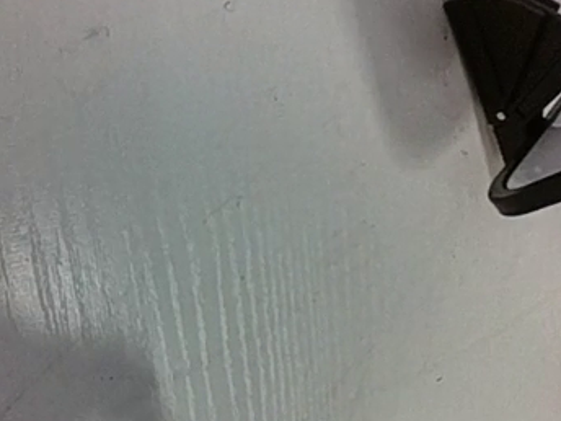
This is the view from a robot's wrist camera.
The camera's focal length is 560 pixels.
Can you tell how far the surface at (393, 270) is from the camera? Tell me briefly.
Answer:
Depth: 16.1 centimetres.
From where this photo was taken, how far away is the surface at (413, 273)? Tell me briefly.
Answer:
About 16.7 centimetres from the camera.
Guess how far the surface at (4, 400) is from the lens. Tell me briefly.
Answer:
It's roughly 9.5 centimetres from the lens.
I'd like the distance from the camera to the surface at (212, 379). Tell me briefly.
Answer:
Somewhere near 12.6 centimetres.
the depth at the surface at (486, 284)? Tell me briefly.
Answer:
It's roughly 19.5 centimetres from the lens.
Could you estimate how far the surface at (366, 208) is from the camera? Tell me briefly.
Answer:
14.9 centimetres from the camera.
